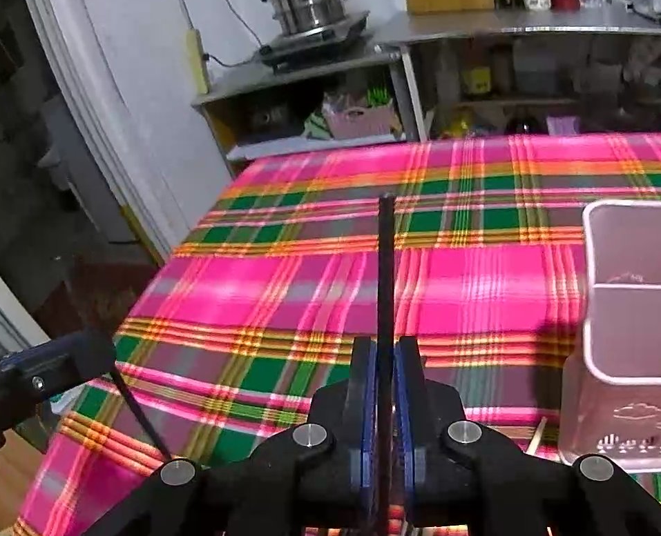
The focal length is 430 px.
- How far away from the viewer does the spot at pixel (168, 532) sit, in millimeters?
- ~56 millimetres
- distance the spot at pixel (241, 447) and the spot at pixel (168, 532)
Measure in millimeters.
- ~282 millimetres
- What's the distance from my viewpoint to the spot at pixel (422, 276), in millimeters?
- ~391 millimetres
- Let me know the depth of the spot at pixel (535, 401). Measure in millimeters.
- ~264 millimetres
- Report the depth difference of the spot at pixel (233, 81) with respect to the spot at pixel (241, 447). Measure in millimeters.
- ~1053 millimetres
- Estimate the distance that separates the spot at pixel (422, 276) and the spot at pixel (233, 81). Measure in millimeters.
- ~1258 millimetres
